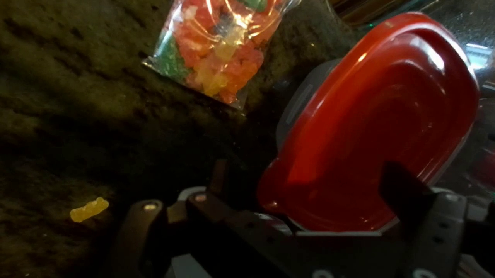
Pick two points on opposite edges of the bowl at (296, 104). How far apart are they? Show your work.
Physical size ≈ 8.6 cm
Opposite edges: (275, 138), (328, 61)
Size in the image = sqrt((328 - 275)^2 + (138 - 61)^2) = 93 px
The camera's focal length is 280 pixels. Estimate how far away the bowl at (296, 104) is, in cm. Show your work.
Distance = focal length * physical size / size in the image = 280 * 8.6 / 93 = 25.9 cm
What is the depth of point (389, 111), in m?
0.189
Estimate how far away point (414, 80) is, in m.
0.182
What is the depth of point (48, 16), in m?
0.174
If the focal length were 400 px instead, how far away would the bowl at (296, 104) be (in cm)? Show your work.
Distance = focal length * physical size / size in the image = 400 * 8.6 / 93 = 37.0 cm
